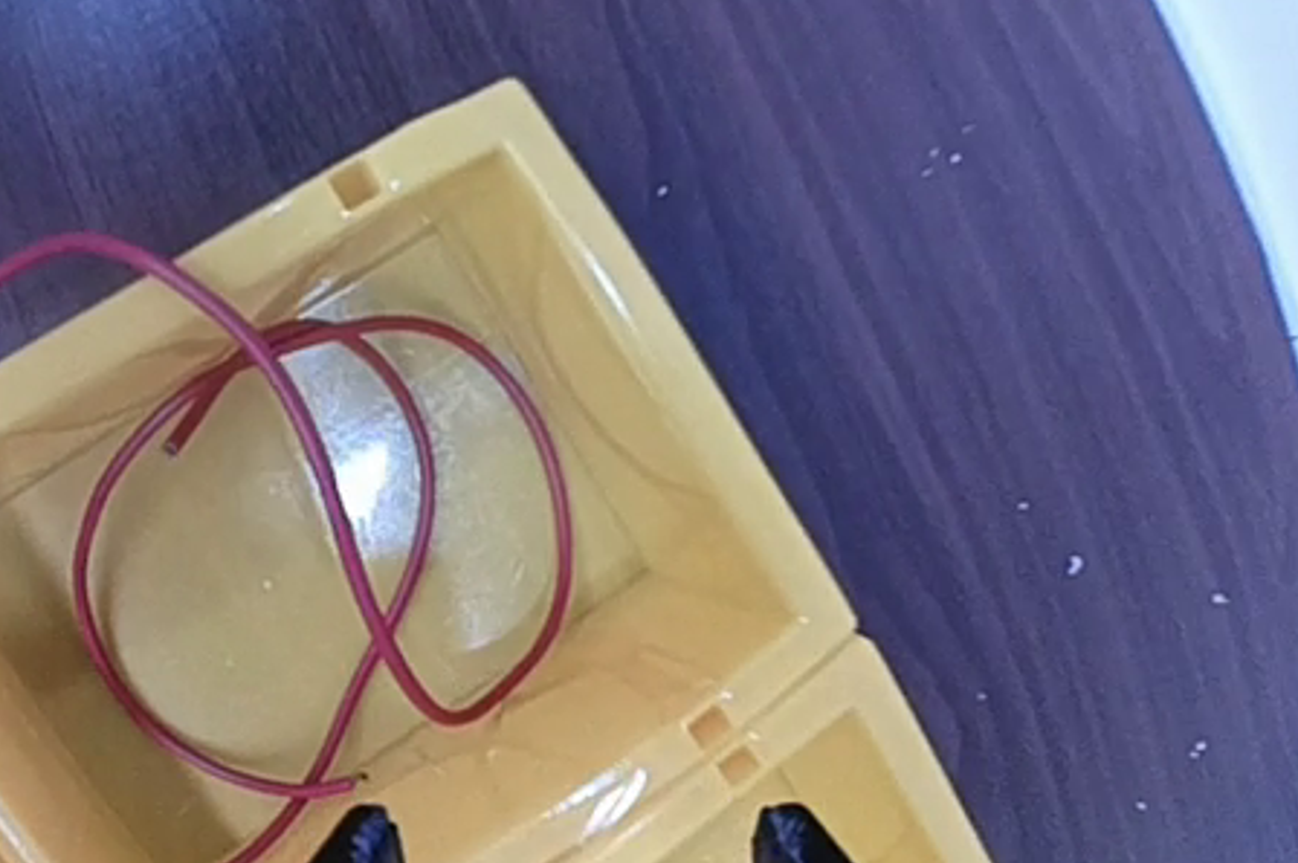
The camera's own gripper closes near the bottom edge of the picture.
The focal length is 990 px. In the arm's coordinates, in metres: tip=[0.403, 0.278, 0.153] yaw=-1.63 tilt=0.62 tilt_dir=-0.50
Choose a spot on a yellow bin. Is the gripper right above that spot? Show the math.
Yellow bin: pixel (578, 829)
Where the gripper would land: (407, 645)
Gap right in the image ~ 0.019 m
Gap up in the image ~ -0.021 m
Image right, in the arm's axes = (cos(yaw), sin(yaw)) = (cos(-1.63), sin(-1.63)) = (-0.059, -0.998)
Image up, in the arm's axes = (-sin(yaw), cos(yaw)) = (0.998, -0.059)
Move = gap right * image right + gap up * image up = 0.019 * (-0.059, -0.998) + (-0.021) * (0.998, -0.059) = (-0.022, -0.018) m
Target = tip + move = (0.403, 0.278) + (-0.022, -0.018) = (0.381, 0.260) m
Length of the move = sqrt((-0.022)**2 + (-0.018)**2) = 0.028 m
Lined up (within 0.02 m)? 0.028 >= 0.02, so no
